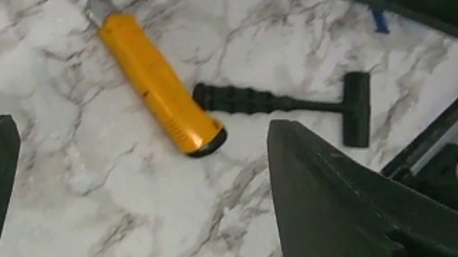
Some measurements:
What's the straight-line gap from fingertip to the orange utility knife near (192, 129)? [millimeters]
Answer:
249 millimeters
